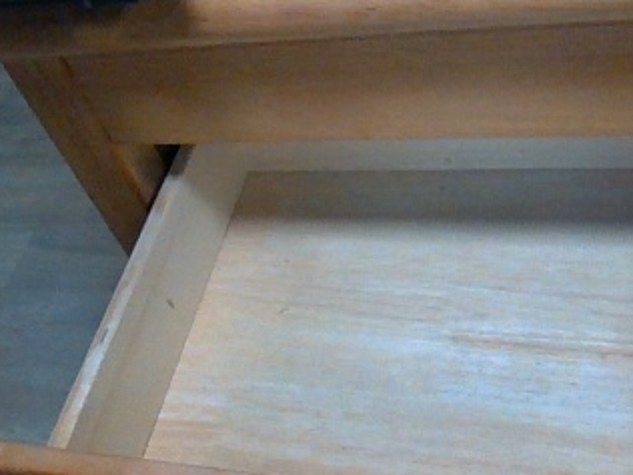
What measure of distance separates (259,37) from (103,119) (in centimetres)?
12.4

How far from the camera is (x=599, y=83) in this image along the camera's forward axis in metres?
0.35

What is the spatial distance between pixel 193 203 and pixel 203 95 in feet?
0.29

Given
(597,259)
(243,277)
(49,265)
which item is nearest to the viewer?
(597,259)

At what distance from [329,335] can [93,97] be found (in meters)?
0.18

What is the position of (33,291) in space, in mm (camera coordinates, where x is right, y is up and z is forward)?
(-357, -69, 999)

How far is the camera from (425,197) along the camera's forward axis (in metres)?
0.50

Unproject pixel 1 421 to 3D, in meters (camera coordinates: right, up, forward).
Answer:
(-0.356, -0.207, 0.873)

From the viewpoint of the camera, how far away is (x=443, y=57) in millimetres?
355

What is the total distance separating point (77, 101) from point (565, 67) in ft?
0.80

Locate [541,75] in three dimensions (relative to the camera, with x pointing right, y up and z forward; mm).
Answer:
(95, 68, 350)

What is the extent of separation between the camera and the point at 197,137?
1.420ft

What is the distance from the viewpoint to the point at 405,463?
0.39 m

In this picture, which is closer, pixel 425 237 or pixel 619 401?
pixel 619 401

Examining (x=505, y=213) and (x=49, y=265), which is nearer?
(x=505, y=213)

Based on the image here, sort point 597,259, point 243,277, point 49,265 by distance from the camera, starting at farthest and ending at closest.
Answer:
point 49,265, point 243,277, point 597,259

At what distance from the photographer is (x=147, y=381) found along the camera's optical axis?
1.410ft

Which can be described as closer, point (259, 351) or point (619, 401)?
point (619, 401)

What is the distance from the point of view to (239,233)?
520mm

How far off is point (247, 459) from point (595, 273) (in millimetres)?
216

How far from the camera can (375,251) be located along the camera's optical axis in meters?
0.48

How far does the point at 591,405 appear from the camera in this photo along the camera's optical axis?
15.40 inches

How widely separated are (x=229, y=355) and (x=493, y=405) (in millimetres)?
154
